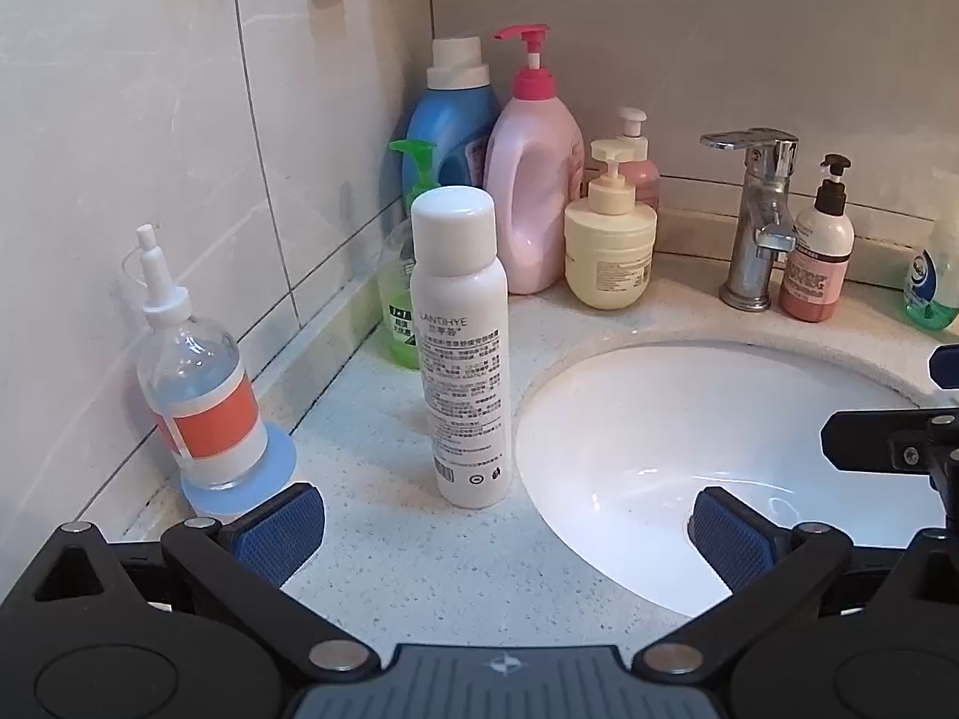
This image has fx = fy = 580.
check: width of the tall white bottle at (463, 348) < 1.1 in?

No

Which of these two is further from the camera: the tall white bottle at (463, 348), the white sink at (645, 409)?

The white sink

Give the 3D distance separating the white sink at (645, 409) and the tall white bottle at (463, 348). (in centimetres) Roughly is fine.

About 20 cm

